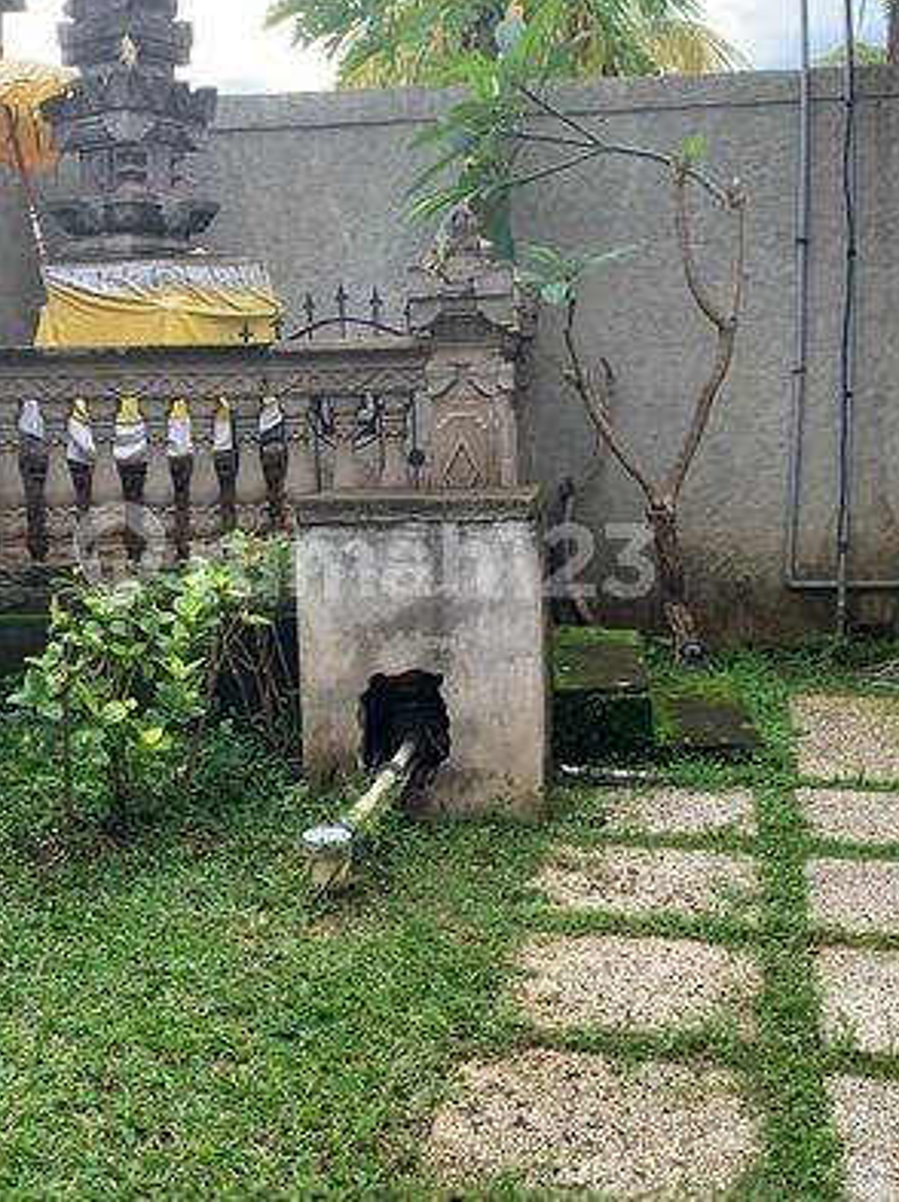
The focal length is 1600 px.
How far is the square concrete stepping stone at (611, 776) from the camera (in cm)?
505.1
